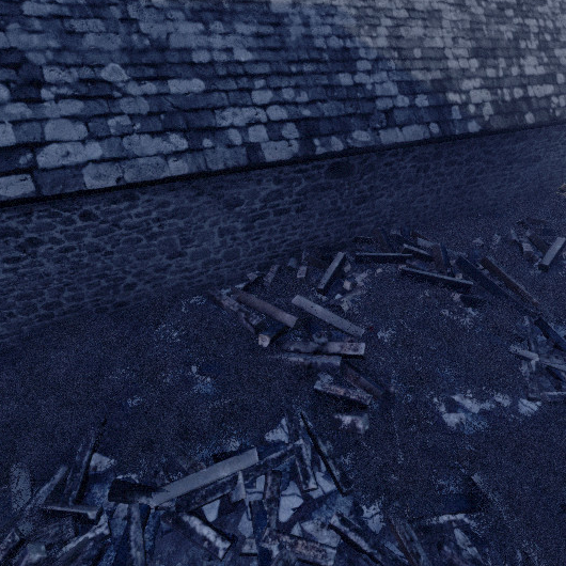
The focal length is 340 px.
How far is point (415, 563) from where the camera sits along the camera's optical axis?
13.0 ft

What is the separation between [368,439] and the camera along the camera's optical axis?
497 cm

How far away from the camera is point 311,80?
20.4 feet

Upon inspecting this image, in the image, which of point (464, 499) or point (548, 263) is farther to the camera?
point (548, 263)

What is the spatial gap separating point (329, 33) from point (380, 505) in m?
7.92

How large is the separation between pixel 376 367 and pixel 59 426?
4959mm

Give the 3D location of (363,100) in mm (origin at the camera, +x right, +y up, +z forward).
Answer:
(1558, 3470, 6572)

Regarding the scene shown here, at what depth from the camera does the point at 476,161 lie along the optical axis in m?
8.54

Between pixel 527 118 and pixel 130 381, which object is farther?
pixel 527 118

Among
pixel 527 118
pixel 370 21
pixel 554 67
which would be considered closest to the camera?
pixel 370 21

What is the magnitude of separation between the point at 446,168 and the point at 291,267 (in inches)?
180

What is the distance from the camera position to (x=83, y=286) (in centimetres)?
601

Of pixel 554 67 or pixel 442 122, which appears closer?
pixel 442 122

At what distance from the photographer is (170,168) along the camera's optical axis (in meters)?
5.22

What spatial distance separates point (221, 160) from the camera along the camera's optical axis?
550 centimetres

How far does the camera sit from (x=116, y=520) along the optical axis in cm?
435

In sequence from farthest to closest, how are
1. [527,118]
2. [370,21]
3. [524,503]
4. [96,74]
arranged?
[527,118], [370,21], [96,74], [524,503]

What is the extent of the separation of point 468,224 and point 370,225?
327 cm

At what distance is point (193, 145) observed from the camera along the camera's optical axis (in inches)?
212

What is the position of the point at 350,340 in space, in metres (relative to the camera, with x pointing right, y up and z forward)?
(1.26, -1.06, 6.18)

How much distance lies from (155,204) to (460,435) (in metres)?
5.95

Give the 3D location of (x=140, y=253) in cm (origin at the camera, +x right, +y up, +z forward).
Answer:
(-244, 50, 607)

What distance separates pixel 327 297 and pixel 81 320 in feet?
15.4
